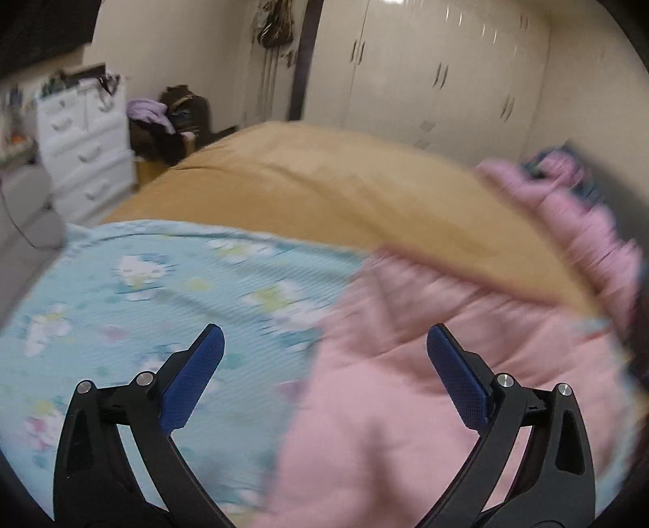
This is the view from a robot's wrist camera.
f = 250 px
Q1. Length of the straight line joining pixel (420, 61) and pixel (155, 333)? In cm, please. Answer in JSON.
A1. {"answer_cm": 256.3}

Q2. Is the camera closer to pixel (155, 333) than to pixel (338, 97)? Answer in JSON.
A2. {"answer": true}

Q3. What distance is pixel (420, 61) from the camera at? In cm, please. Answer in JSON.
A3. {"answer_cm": 161.4}

